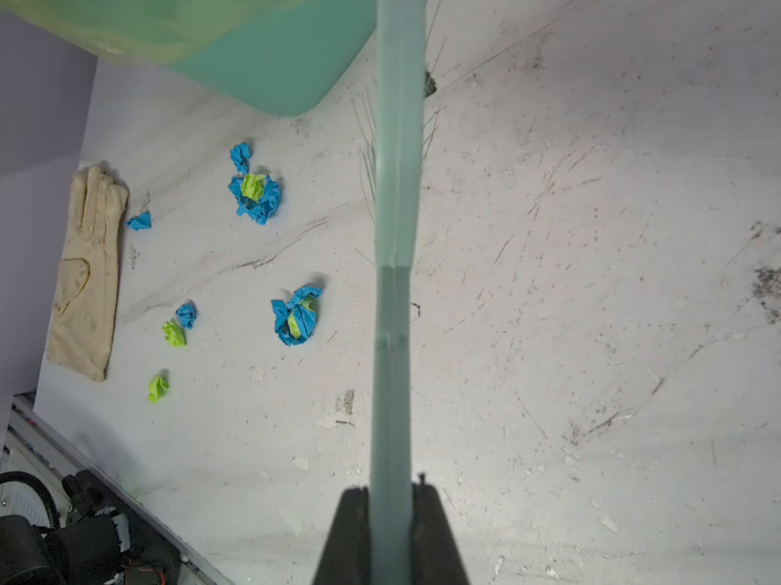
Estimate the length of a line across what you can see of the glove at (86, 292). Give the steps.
Physical span ~ 23.4 cm
Edge pixels: (75, 370), (104, 174)
Apparent span = sqrt((104 - 75)**2 + (370 - 174)**2) = 198 px
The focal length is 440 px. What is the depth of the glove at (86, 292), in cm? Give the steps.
Distance from the camera = focal length * physical span / apparent span = 440 * 23.4 / 198 = 52.0 cm
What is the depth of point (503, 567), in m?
0.284
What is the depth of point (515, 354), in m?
0.293
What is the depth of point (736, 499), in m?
0.229
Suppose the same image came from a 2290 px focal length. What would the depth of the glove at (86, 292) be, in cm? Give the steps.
Distance from the camera = focal length * physical span / apparent span = 2290 * 23.4 / 198 = 270.6 cm
